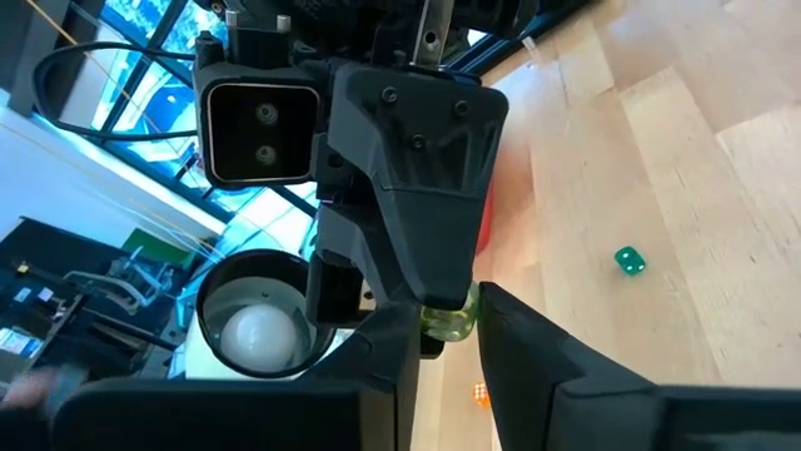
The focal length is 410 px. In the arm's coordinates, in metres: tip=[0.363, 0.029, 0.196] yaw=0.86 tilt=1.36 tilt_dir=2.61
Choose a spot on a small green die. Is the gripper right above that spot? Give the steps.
Small green die: at (630, 258)
Where the gripper would land: (441, 299)
Error right in the image ≈ 0.049 m
Error up in the image ≈ 0.138 m
Image right, in the arm's axes = (cos(yaw), sin(yaw)) = (cos(0.86), sin(0.86)) = (0.652, 0.758)
Image up, in the arm's axes = (-sin(yaw), cos(yaw)) = (-0.758, 0.652)
Move = error right × image right + error up × image up = 0.049 × (0.652, 0.758) + 0.138 × (-0.758, 0.652) = (-0.073, 0.127) m
Target = tip + move = (0.363, 0.029) + (-0.073, 0.127) = (0.290, 0.156) m
Length of the move = √((-0.073)² + 0.127²) = 0.146 m
Lined up (within 0.02 m)? 0.146 ≥ 0.02, so no
